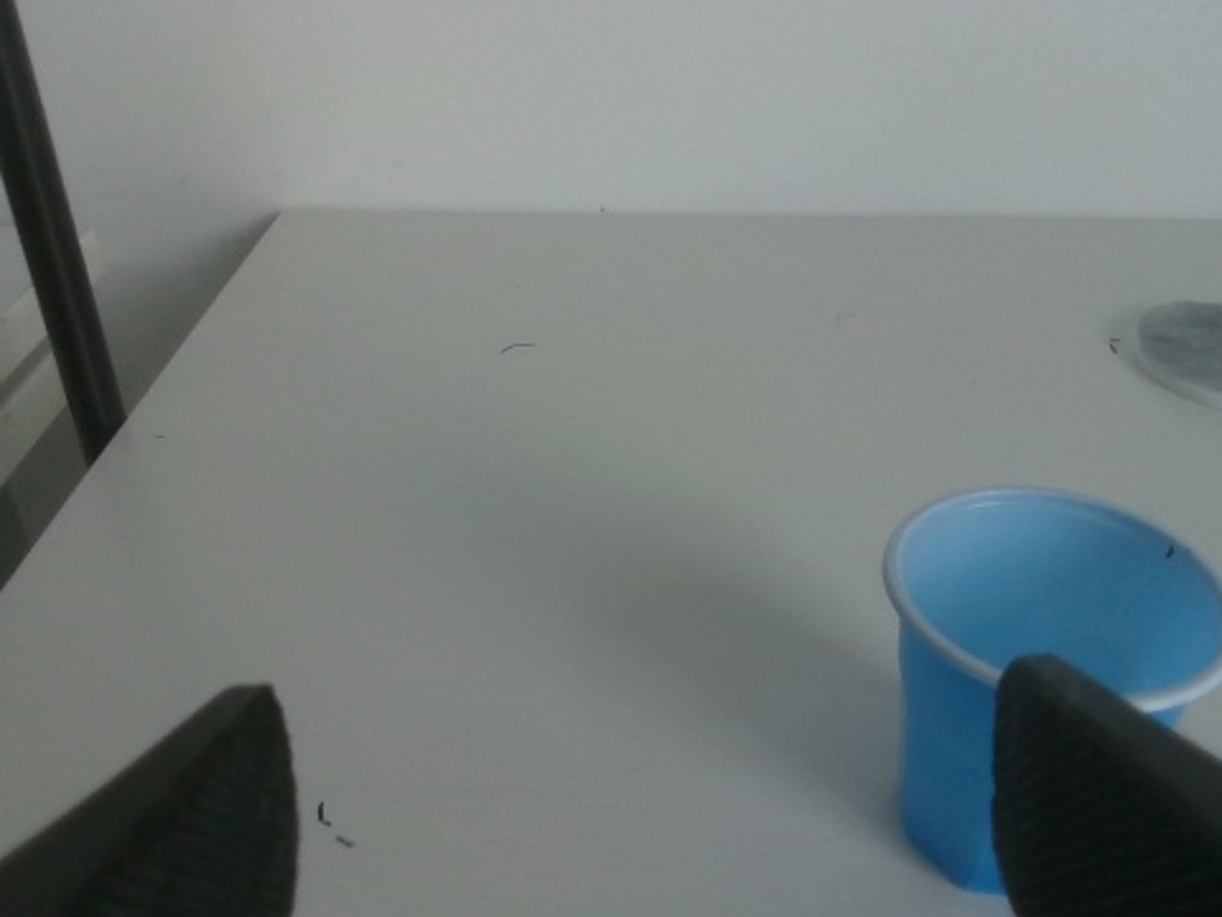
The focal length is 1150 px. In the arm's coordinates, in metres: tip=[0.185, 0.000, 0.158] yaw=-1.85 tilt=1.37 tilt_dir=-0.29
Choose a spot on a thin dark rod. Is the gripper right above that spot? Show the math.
Thin dark rod: pixel (42, 199)
Where the gripper would land: below the picture
Offset right in the picture ~ -0.211 m
Offset up in the picture ~ 0.329 m
Picture right, in the arm's axes = (cos(yaw), sin(yaw)) = (cos(-1.85), sin(-1.85)) = (-0.276, -0.961)
Picture up, in the arm's axes = (-sin(yaw), cos(yaw)) = (0.961, -0.276)
Move = offset right * picture right + offset up * picture up = -0.211 * (-0.276, -0.961) + 0.329 * (0.961, -0.276) = (0.374, 0.112) m
Target = tip + move = (0.185, 0.000) + (0.374, 0.112) = (0.559, 0.112) m
Length of the move = sqrt(0.374**2 + 0.112**2) = 0.390 m
Lined up (within 0.02 m)? 0.390 >= 0.02, so no
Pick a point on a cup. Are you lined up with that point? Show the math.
Cup: pixel (1027, 571)
Where the gripper would land: below the picture
Offset right in the picture ~ 0.102 m
Offset up in the picture ~ 0.142 m
Picture right, in the arm's axes = (cos(yaw), sin(yaw)) = (cos(-1.85), sin(-1.85)) = (-0.276, -0.961)
Picture up, in the arm's axes = (-sin(yaw), cos(yaw)) = (0.961, -0.276)
Move = offset right * picture right + offset up * picture up = 0.102 * (-0.276, -0.961) + 0.142 * (0.961, -0.276) = (0.108, -0.137) m
Target = tip + move = (0.185, 0.000) + (0.108, -0.137) = (0.293, -0.137) m
Length of the move = sqrt(0.108**2 + (-0.137)**2) = 0.174 m
Lined up (within 0.02 m)? 0.174 >= 0.02, so no
